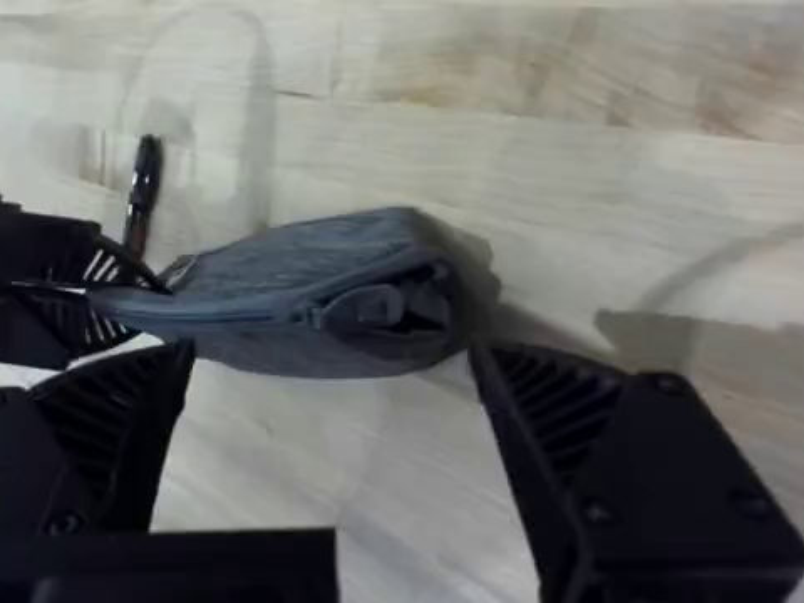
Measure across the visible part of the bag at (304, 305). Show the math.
Real span ~ 16.0 cm
Opposite edges: (150, 333), (458, 279)
Span in pixels = sqrt((458 - 150)**2 + (333 - 279)**2) = 313 px
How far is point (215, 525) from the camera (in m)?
0.45
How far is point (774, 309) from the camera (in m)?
0.22
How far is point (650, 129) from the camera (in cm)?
24.5
